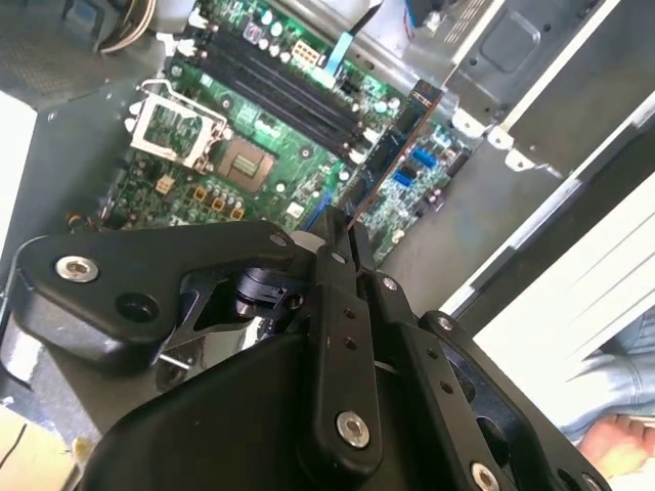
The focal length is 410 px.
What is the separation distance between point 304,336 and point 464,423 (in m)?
0.04

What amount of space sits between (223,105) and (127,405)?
305 millimetres

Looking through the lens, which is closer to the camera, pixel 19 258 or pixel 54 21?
pixel 19 258

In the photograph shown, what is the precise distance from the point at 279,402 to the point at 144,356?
0.94 inches

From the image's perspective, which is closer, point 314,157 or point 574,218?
point 574,218

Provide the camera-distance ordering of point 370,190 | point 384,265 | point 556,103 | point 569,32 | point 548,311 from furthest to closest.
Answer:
point 548,311
point 384,265
point 569,32
point 556,103
point 370,190

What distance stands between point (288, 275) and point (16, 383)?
0.06 m

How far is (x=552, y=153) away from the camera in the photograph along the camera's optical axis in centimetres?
25.8

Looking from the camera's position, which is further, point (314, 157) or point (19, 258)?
point (314, 157)

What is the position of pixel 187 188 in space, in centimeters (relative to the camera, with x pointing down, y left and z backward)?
(-5.1, 12.6, -36.6)

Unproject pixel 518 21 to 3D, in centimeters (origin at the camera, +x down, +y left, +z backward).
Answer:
(-17.1, -14.7, -30.8)

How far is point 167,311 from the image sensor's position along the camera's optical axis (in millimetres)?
72

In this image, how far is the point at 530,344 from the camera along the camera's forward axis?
48.5cm

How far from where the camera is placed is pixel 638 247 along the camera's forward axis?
0.42 m

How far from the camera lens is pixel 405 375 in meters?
0.09

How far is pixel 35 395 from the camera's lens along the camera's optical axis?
7.0 cm

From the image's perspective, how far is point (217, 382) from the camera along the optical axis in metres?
0.07

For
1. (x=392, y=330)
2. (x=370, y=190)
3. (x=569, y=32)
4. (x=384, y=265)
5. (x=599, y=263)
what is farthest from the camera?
(x=599, y=263)

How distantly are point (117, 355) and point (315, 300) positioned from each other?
1.73 inches

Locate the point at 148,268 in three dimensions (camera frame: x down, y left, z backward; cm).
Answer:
(0.5, 3.4, -7.8)

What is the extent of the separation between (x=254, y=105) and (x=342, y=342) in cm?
28.9

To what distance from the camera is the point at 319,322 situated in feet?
0.28

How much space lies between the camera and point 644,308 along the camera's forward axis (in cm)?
45.9
